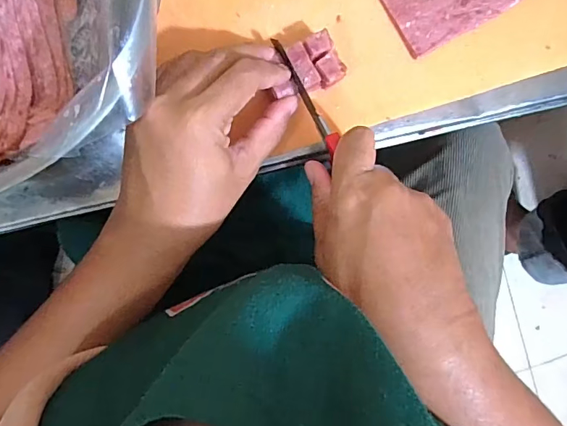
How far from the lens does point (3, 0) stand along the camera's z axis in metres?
0.253

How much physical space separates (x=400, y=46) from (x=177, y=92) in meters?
0.167

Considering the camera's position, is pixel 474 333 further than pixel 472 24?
No

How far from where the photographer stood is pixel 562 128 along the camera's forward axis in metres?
1.076

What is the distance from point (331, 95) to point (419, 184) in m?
0.231

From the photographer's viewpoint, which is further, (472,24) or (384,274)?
(472,24)

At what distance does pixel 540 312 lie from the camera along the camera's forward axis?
1.117 metres

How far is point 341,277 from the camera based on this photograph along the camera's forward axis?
246mm

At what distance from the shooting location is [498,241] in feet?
1.647

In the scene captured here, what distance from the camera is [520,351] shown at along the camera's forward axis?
1.106 m

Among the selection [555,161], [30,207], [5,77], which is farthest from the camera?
[555,161]

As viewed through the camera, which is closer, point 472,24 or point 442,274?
point 442,274

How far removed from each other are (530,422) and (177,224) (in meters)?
0.213

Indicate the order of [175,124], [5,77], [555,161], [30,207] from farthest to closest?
1. [555,161]
2. [30,207]
3. [5,77]
4. [175,124]

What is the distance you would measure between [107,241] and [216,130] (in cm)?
9.5

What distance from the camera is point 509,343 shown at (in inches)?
43.34

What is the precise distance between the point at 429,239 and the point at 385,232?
0.083 feet

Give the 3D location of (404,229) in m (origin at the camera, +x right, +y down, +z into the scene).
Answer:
(0.066, 0.008, 0.241)

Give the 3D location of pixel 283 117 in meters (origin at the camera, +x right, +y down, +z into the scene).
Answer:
(0.000, -0.064, 0.289)

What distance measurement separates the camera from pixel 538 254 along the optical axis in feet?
2.937

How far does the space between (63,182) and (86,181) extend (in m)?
0.014

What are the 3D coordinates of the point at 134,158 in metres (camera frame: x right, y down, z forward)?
(-0.084, -0.032, 0.250)

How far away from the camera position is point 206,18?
297 mm
